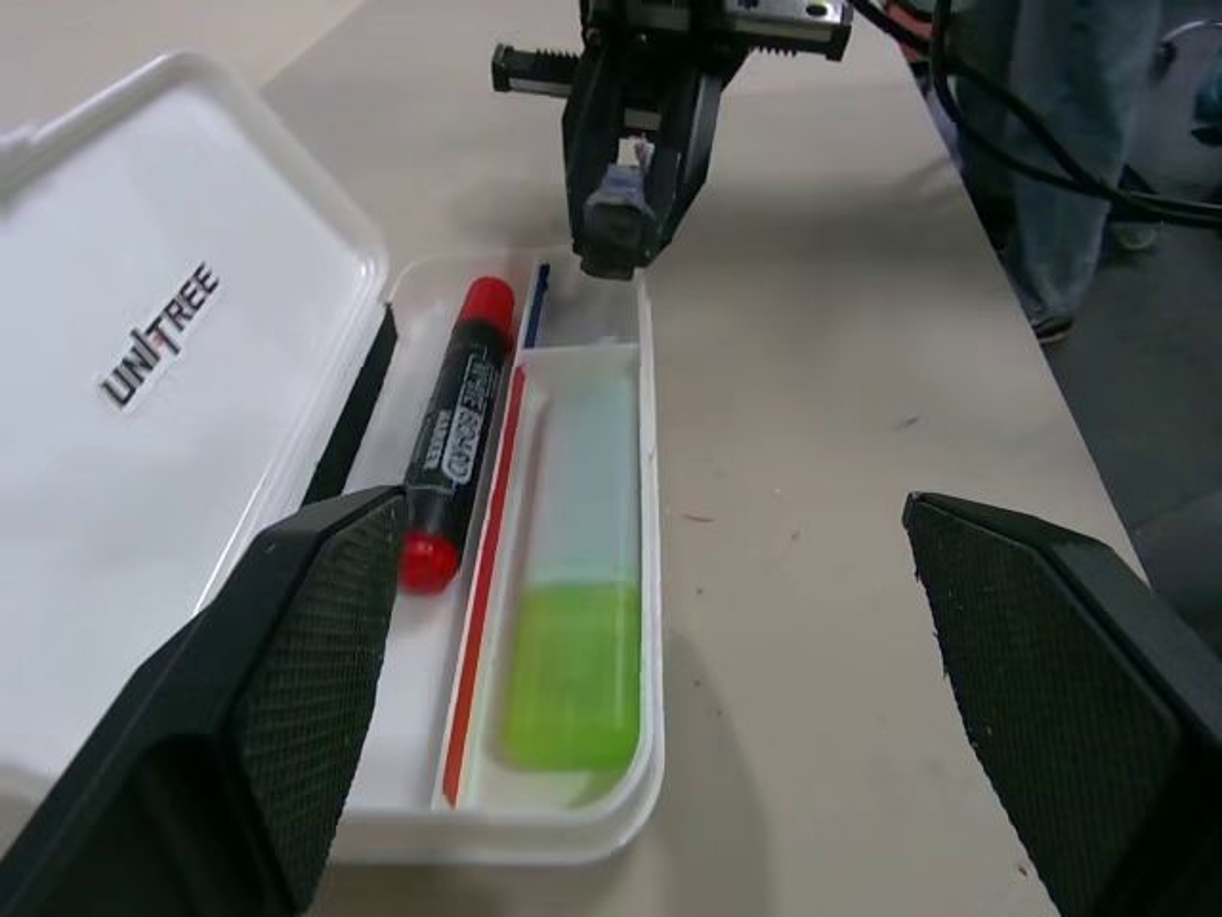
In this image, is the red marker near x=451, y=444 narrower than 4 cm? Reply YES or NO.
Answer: YES.
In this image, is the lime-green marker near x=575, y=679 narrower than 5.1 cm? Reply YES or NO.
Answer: YES.
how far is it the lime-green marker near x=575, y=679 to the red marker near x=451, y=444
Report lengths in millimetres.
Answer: ~74 mm.
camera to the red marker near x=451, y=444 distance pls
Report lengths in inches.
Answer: ~7.6 in.
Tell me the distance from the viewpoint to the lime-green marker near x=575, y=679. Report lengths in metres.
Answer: ~0.147 m.
